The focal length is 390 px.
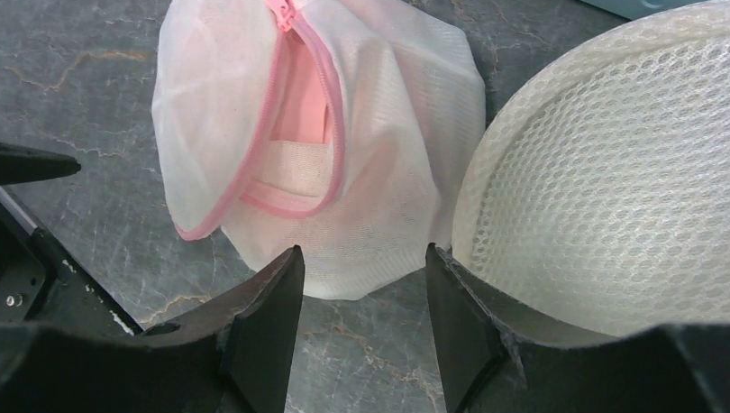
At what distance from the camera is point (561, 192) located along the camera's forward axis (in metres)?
0.147

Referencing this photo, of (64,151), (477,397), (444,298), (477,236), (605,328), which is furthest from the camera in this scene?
(64,151)

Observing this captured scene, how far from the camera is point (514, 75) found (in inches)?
8.25

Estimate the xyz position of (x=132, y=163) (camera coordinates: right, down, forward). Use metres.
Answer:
(-0.180, -0.033, 0.303)

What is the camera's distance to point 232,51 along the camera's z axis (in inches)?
7.55

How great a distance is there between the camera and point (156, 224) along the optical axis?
11.22 inches

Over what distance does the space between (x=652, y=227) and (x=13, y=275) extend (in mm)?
430

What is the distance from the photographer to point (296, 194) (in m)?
0.186

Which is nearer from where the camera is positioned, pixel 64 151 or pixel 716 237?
pixel 716 237

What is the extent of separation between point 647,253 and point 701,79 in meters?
0.058

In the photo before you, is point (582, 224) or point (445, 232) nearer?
point (582, 224)

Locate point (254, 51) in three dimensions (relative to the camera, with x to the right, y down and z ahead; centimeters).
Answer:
(-5.2, -7.3, 18.4)

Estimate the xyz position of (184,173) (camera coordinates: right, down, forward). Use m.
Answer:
(-0.097, -0.018, 0.210)

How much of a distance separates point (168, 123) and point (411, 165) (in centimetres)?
14.0

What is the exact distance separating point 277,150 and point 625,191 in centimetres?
14.4

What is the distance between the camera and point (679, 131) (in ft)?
0.409

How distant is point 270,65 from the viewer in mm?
178

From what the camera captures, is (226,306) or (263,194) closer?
(226,306)

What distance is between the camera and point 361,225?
0.179 m

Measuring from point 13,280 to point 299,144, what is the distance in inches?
11.82

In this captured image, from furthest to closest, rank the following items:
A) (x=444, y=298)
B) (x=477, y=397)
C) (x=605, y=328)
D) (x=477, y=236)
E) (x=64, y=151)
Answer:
(x=64, y=151)
(x=477, y=236)
(x=605, y=328)
(x=444, y=298)
(x=477, y=397)

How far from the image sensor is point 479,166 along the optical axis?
0.568 ft
